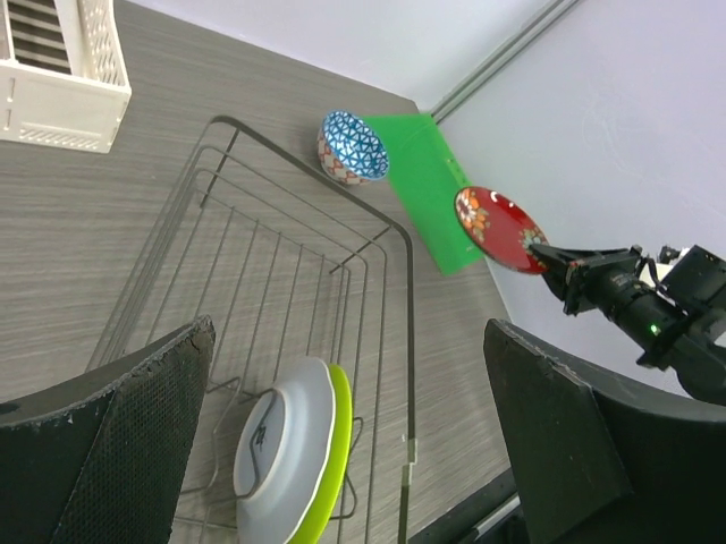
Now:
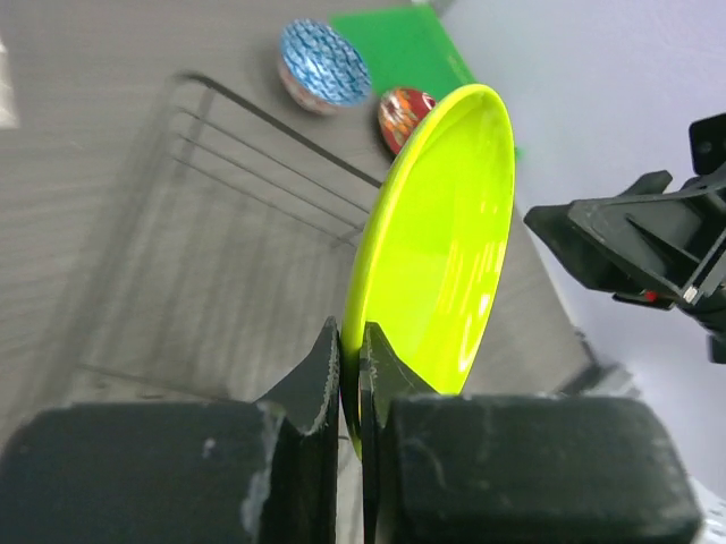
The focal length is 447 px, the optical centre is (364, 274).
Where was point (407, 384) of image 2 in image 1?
on the gripper
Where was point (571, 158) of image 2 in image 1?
hidden
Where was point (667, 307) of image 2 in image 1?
moved
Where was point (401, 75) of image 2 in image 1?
[407, 164]
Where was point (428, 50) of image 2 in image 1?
[429, 148]
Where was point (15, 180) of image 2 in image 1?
[98, 194]
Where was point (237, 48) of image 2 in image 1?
[281, 121]
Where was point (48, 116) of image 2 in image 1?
[130, 148]
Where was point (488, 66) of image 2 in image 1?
[476, 168]
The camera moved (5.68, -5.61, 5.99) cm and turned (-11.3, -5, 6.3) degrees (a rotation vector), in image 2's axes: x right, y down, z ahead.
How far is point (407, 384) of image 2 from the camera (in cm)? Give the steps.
In image 1: it moves with the camera, so can't triangulate
Estimated depth ≈ 8.9 cm
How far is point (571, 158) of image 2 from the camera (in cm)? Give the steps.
In image 1: hidden, so can't triangulate
Estimated depth ≈ 71.4 cm
